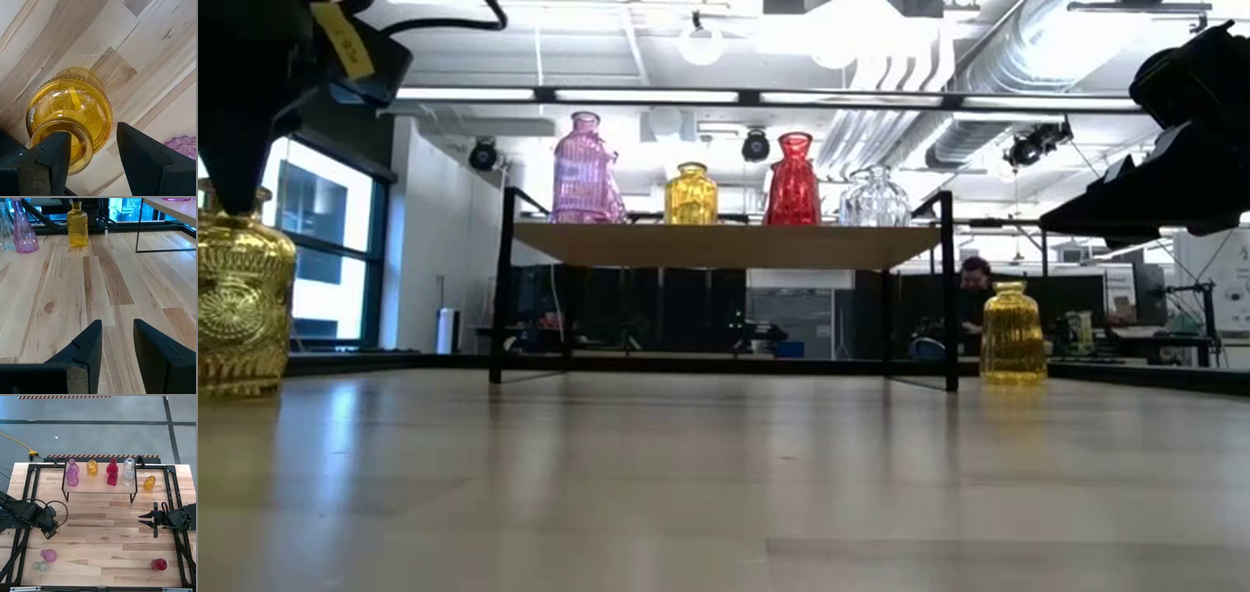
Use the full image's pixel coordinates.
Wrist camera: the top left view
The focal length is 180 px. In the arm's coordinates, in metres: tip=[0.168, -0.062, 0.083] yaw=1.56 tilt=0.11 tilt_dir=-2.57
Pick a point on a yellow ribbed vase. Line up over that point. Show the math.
Yellow ribbed vase: pixel (74, 100)
Going straight down, the gripper lands at: (96, 125)
Error right in the picture ~ -0.014 m
Error up in the picture ~ 0.016 m
Picture right, in the arm's axes = (cos(yaw), sin(yaw)) = (cos(1.56), sin(1.56)) = (0.011, 1.000)
Picture up, in the arm's axes = (-sin(yaw), cos(yaw)) = (-1.000, 0.011)
Move = error right * picture right + error up * picture up = -0.014 * (0.011, 1.000) + 0.016 * (-1.000, 0.011) = (-0.016, -0.014) m
New position = tip + move = (0.168, -0.062) + (-0.016, -0.014) = (0.152, -0.076) m
Length of the move = sqrt((-0.016)**2 + (-0.014)**2) = 0.021 m
Lined up before the move (within 0.02 m)? 0.021 >= 0.02, so no
